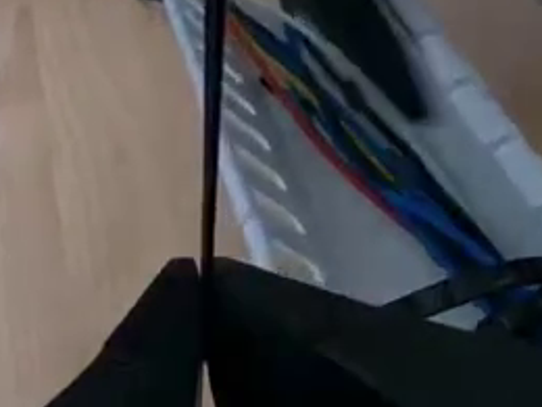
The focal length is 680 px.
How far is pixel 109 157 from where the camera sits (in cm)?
23.0

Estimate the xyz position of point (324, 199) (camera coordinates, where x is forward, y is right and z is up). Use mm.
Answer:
(182, 13, 1)

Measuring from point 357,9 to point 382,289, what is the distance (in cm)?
6.7

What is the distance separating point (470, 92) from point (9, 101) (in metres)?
0.204

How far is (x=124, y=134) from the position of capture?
23.3 cm

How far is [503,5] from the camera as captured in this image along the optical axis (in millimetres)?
202

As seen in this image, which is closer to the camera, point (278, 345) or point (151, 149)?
point (278, 345)

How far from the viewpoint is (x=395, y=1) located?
0.130 m

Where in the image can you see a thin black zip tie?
(209,40)

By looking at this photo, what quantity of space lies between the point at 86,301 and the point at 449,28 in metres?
0.135

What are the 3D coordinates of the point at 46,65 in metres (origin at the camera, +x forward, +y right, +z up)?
(0.271, -0.094, 0.058)

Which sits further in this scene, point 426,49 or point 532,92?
point 532,92

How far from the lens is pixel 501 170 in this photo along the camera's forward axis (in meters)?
0.124

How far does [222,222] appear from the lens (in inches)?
7.89

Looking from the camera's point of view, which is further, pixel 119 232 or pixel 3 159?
pixel 3 159

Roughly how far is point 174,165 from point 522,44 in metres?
0.105

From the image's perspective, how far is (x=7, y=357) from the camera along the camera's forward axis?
203 millimetres

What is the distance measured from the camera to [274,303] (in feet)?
0.256
